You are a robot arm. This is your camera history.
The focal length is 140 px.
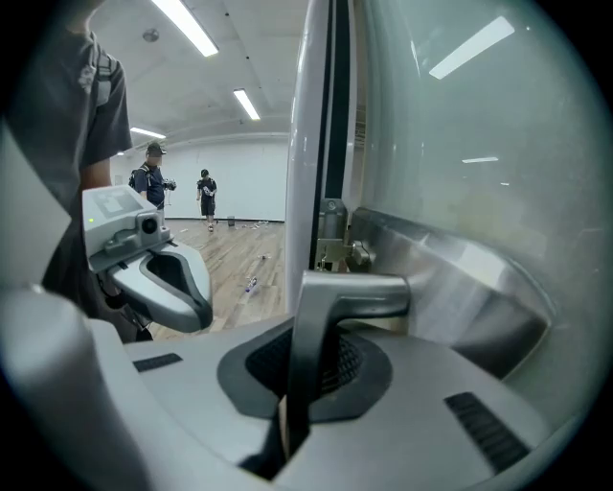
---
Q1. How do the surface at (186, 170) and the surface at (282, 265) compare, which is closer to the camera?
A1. Should be the surface at (282, 265).

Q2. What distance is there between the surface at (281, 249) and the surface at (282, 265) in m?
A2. Around 0.67 metres.

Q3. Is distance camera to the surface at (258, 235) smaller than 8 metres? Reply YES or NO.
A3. YES.

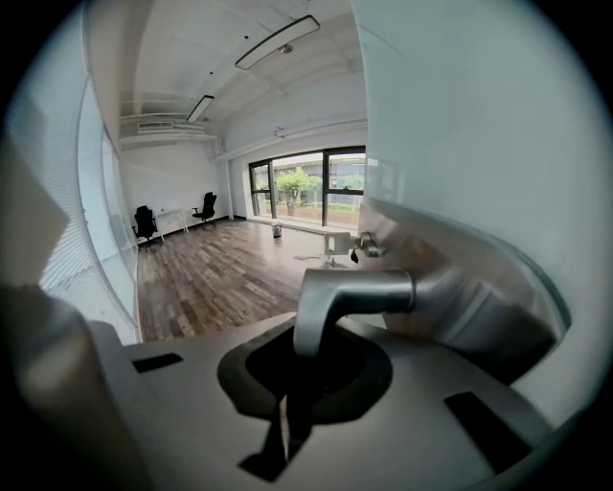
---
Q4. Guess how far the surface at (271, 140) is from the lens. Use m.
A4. 2.73 metres, roughly.

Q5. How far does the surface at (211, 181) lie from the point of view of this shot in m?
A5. That's 4.37 metres.

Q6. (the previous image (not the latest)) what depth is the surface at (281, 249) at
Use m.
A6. Approximately 2.88 metres.

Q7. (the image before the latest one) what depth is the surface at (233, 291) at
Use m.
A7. Its depth is about 1.58 metres.

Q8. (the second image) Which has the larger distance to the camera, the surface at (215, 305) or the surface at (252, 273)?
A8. Probably the surface at (252, 273).

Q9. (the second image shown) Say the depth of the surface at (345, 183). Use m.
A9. Close to 2.88 metres.

